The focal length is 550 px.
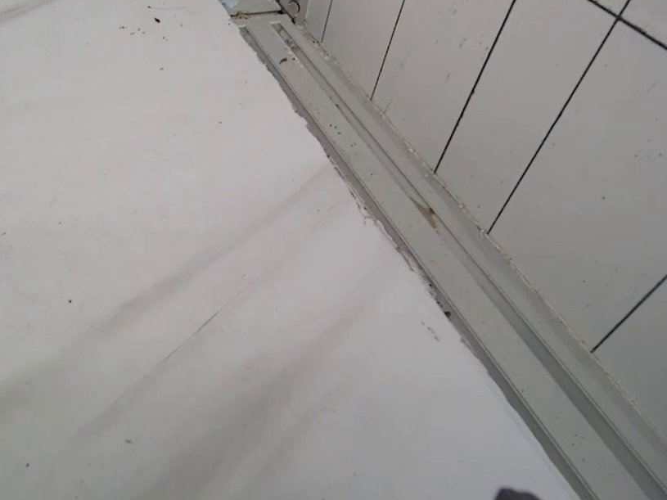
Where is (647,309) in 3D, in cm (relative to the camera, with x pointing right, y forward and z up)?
(14.3, 29.7, -2.5)

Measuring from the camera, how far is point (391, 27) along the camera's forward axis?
40.1 centimetres

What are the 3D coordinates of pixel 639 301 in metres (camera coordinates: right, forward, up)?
(0.142, 0.301, -0.021)

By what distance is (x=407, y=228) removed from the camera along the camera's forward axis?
29.4 centimetres

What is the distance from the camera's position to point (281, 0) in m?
0.443

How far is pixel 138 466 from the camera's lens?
0.180 m

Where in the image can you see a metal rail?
[483, 271]

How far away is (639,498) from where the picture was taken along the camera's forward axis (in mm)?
233

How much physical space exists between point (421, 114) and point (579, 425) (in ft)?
0.703

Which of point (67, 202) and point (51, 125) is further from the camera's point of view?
point (51, 125)

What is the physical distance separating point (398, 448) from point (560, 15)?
228 mm

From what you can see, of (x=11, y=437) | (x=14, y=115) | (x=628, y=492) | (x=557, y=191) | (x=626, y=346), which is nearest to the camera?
(x=11, y=437)

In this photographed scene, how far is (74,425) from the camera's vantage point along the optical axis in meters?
0.181

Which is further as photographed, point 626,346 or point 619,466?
point 626,346

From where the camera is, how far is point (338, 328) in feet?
0.788

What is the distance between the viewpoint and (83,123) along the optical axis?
11.06 inches

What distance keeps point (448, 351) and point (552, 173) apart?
0.447 feet

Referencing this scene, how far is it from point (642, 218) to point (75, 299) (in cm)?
26.7
